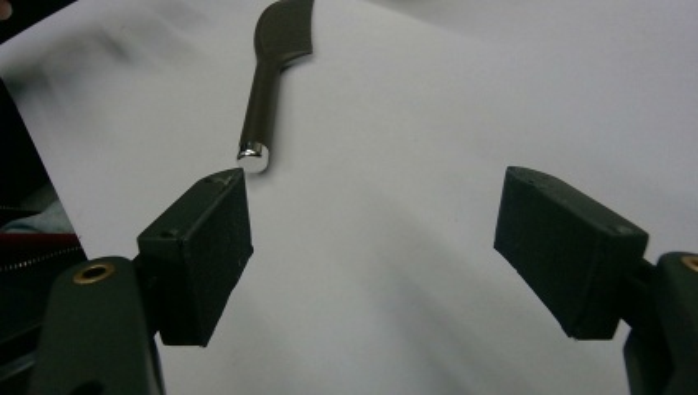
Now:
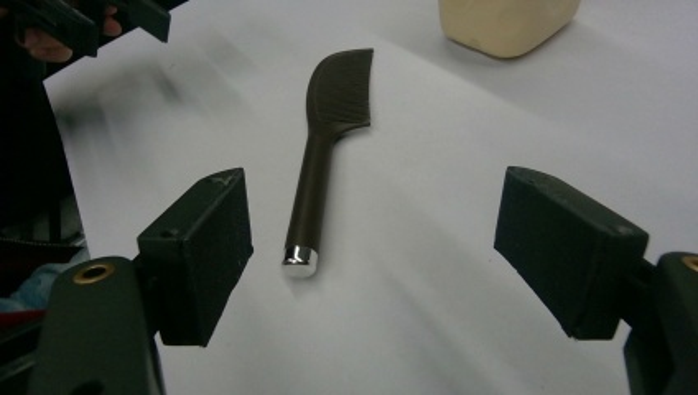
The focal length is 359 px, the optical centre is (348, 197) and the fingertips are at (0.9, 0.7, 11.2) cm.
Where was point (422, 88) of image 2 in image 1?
[359, 20]
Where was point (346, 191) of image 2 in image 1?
[293, 106]
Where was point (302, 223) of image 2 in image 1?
[253, 123]
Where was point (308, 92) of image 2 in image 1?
[255, 33]
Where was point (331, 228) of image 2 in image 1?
[281, 134]
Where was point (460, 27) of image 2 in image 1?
out of view
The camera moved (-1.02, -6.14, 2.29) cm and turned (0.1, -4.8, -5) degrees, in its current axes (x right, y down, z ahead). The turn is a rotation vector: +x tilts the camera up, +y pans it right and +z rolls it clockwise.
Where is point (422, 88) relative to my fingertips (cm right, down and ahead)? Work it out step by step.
In image 1: (359, 20)
Lens distortion: small
Without the rotation = (359, 20) rotated by (-0.1, 4.8, 5) degrees = (405, 22)
Parallax in y = 22 - 88 = -66 px
Pixels from centre = 22 - 197 = -175 px
Depth = (focal length · move down - pixels from centre · move ahead) / parallax = (359 · (-6.14) - (-175) · 2.29) / (-66) = (-2204.26 - (-400.75)) / (-66) = -1803.51 / (-66) = 27.3 cm
Right of the camera = (x - centre x) · depth / focal length = (422 - 348) · 27.3 / 359 = 5.6 cm
Down from the camera = (y - centre y) · depth / focal length = (88 - 197) · 27.3 / 359 = -8.3 cm
Offset = (right, down, depth) - fingertips = (5.6, -8.3, 27.3) - (0.9, 0.7, 11.2) = (4.7, -9.0, 16.1) cm
Between the fingers? no
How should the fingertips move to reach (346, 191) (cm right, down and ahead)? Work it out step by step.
In image 1: (293, 106)
Lens distortion: small
Without the rotation = (293, 106) rotated by (-0.1, 4.8, 5) degrees = (331, 104)
Parallax in y = 104 - 191 = -87 px
Pixels from centre = 104 - 197 = -93 px
Depth = (focal length · move down - pixels from centre · move ahead) / parallax = (359 · (-6.14) - (-93) · 2.29) / (-87) = (-2204.26 - (-212.97)) / (-87) = -1991.29 / (-87) = 22.9 cm
Right of the camera = (x - centre x) · depth / focal length = (346 - 348) · 22.9 / 359 = -0.1 cm
Down from the camera = (y - centre y) · depth / focal length = (191 - 197) · 22.9 / 359 = -0.4 cm
Offset = (right, down, depth) - fingertips = (-0.1, -0.4, 22.9) - (0.9, 0.7, 11.2) = (-1.0, -1.1, 11.7) cm
Between the fingers? no
